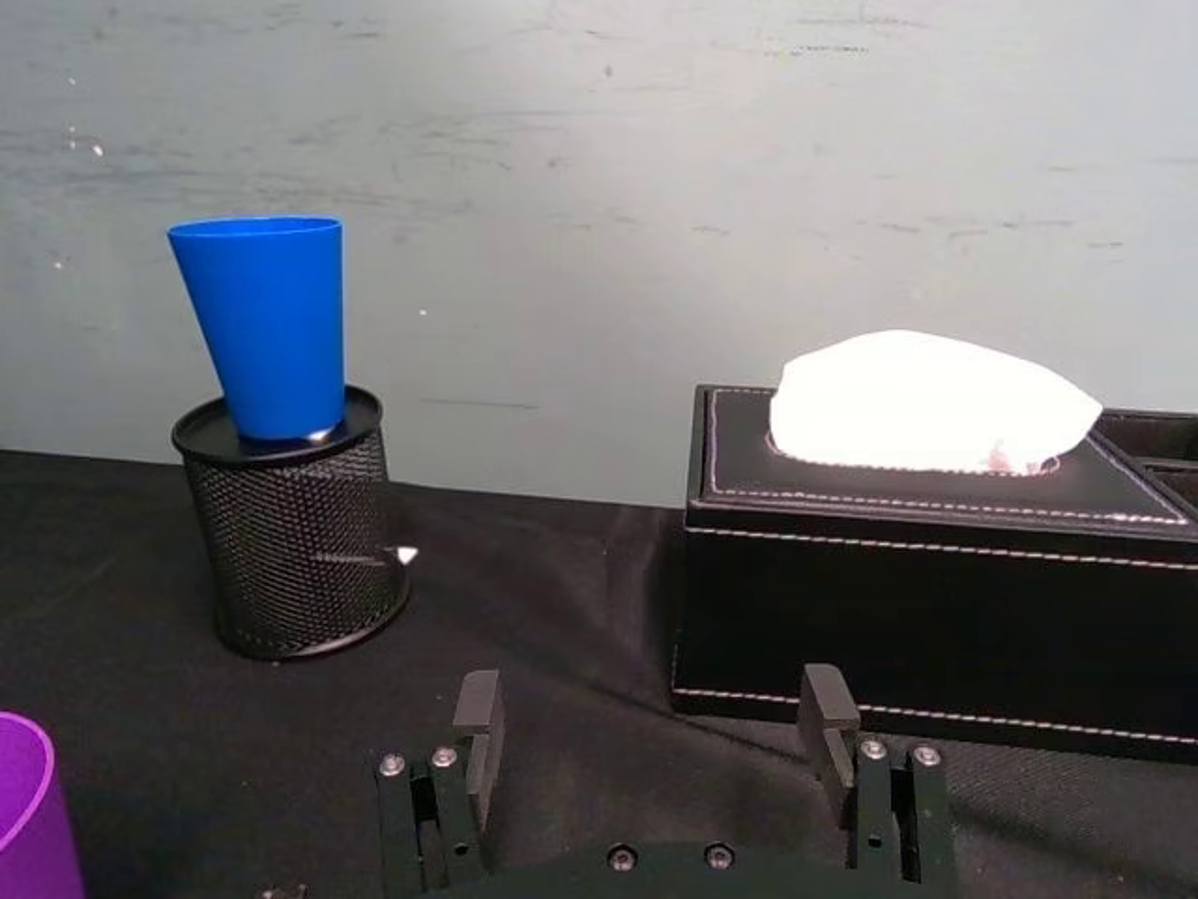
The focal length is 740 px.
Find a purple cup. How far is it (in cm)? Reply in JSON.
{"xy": [40, 866], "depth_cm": 15.9}
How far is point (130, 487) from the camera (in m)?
0.459
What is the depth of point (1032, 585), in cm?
25.0
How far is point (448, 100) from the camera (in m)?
0.618
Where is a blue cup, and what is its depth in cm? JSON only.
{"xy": [259, 276], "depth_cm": 26.0}
